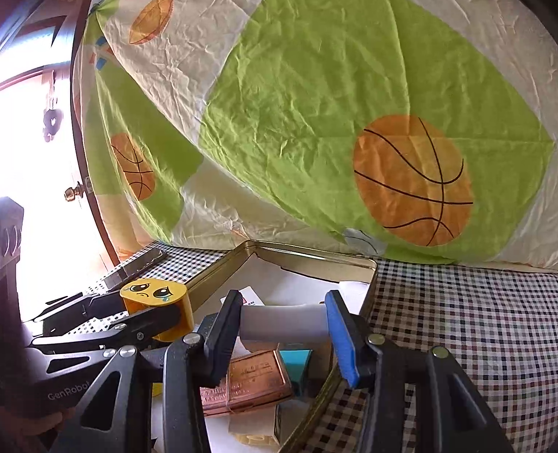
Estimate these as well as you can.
Prompt: Estimate the camera's range to the spot at (420, 75). [mm] Answer in a sentence.
Response: In this image, the depth of the spot at (420, 75) is roughly 166 mm.

Prompt: What distance is there between the spot at (420, 341) and the copper-coloured bar at (243, 382)? [mm] Answer in a sentence.
Response: Measured point to point, the spot at (420, 341) and the copper-coloured bar at (243, 382) are 179 mm apart.

Prompt: Which is nearer in depth, the white carton at (248, 296) or the teal block at (295, 362)? Answer in a sentence.
Response: Of the white carton at (248, 296) and the teal block at (295, 362), the shallower in depth is the teal block.

Prompt: Report the depth value at the copper-coloured bar at (243, 382). [mm] Answer in a sentence.
Response: The copper-coloured bar at (243, 382) lies at roughly 124 mm from the camera.

Prompt: depth from camera for the spot at (122, 139)
[mm] Answer in a sentence.
Response: Seen from the camera, the spot at (122, 139) lies at a depth of 382 mm.

Prompt: How far is the white carton at (248, 296) to the spot at (122, 139)? [mm] Answer in a sentence.
Response: In the real scene, the white carton at (248, 296) and the spot at (122, 139) are separated by 438 mm, point to point.

Prompt: Which of the two, the spot at (262, 279) or the spot at (420, 341), is further from the camera? Answer in a sentence.
Response: Of the spot at (262, 279) and the spot at (420, 341), the one farther from the camera is the spot at (262, 279).

Prompt: Estimate the distance between the camera and the spot at (251, 397). [mm] Answer in a sentence.
Response: Seen from the camera, the spot at (251, 397) lies at a depth of 112 mm.

